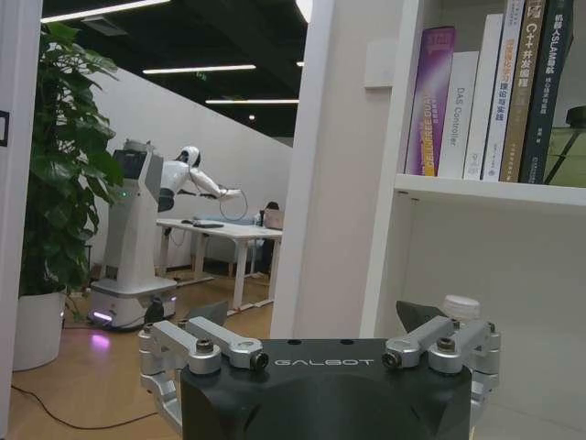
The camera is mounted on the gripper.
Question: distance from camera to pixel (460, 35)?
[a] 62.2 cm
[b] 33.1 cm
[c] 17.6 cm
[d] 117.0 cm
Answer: a

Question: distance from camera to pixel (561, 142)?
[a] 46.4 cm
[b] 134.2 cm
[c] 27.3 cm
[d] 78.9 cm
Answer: a

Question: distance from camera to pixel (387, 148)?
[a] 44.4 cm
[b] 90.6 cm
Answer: a

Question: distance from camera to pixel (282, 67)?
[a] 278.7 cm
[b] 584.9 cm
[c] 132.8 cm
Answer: b

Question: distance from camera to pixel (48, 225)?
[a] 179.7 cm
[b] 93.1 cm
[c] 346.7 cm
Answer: a

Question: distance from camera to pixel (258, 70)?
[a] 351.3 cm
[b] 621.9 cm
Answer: b

